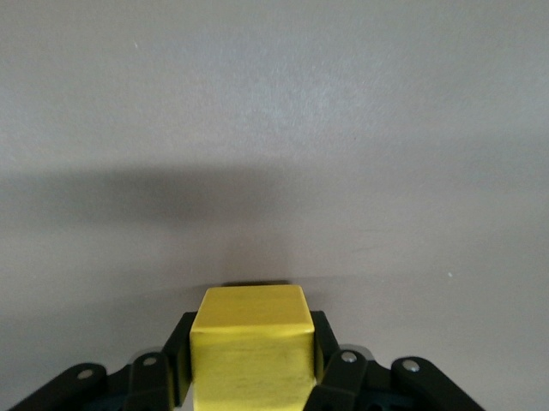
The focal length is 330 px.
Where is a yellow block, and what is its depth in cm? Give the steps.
Position in the image: (252, 333)
Opposite edges: (190, 348), (312, 348)
Size in pixels = 312 − 190 = 122 px
True size ≈ 4.8 cm
Distance from the camera = focal length × true size ÷ size in pixels = 330 × 4.8 ÷ 122 = 13.0 cm
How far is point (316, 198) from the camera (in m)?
0.18
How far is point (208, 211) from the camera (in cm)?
17.2
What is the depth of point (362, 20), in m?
0.16
